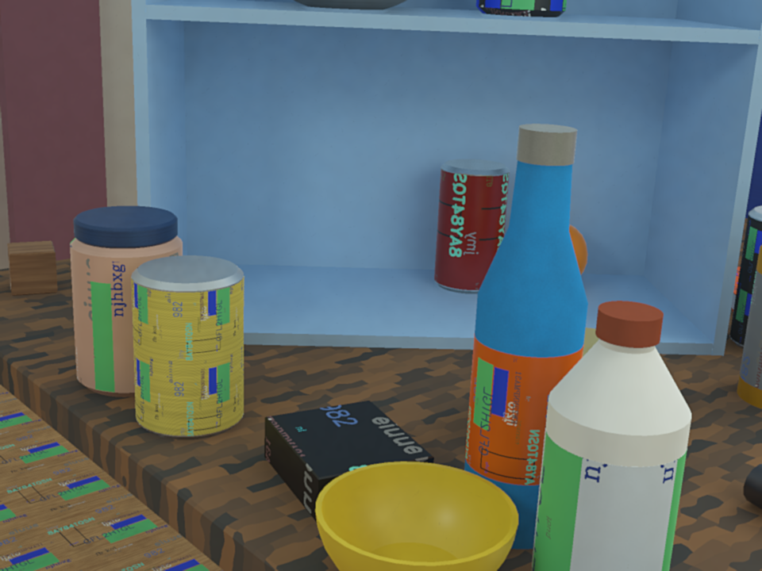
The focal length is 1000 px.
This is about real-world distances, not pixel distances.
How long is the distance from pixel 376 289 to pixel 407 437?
364mm

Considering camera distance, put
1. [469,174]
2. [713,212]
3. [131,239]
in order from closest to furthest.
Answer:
[131,239]
[713,212]
[469,174]

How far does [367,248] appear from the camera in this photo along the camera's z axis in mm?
1040

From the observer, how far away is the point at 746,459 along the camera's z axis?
2.231 feet

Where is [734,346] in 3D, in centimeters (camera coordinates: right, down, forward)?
(31.5, 5.5, 89.4)

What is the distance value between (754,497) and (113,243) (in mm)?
450

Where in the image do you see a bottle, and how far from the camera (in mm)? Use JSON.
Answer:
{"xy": [613, 453], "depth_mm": 456}

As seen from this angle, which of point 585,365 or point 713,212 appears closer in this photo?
point 585,365

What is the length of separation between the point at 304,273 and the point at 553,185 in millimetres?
531

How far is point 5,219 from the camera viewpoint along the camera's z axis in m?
2.93

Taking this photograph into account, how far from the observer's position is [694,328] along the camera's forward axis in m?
0.90

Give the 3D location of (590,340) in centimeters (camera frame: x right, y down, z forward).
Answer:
(16.5, 4.3, 79.0)

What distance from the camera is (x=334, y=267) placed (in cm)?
104.2

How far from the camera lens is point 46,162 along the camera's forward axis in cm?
274.0

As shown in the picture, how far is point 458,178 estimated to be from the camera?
94.2 cm

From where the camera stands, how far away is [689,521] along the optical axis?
598 millimetres

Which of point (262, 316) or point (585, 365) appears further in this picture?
point (262, 316)

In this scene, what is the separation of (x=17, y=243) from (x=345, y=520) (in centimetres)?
56.1

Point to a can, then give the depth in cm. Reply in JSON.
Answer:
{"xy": [469, 222], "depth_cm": 95.0}
